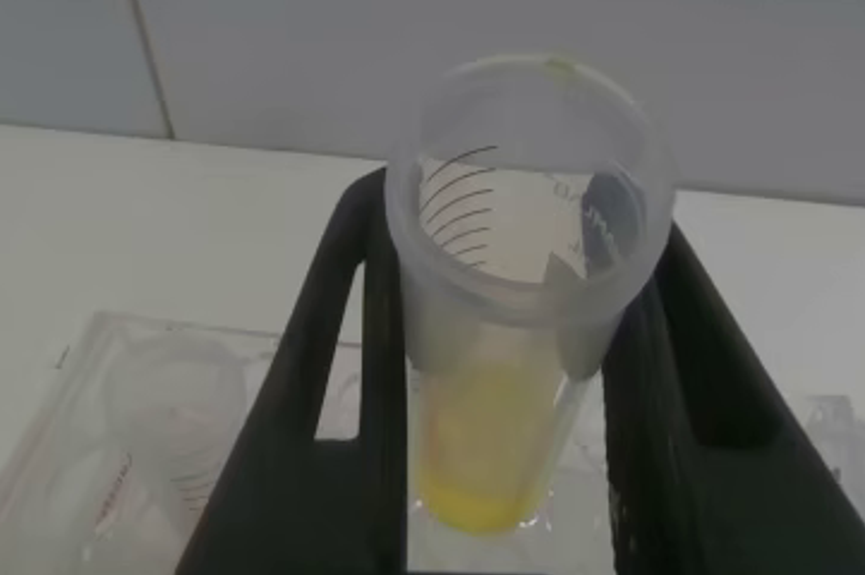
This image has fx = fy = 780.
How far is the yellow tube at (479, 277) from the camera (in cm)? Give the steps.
Actual size ~ 3.1 cm
Edges: (391, 234), (610, 341)
Apparent size = sqrt((610 - 391)**2 + (341 - 234)**2) = 244 px
Depth = focal length * actual size / apparent size = 780 * 3.1 / 244 = 9.9 cm
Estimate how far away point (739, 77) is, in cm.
36.5
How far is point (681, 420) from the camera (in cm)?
8.2
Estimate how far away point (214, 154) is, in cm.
43.7
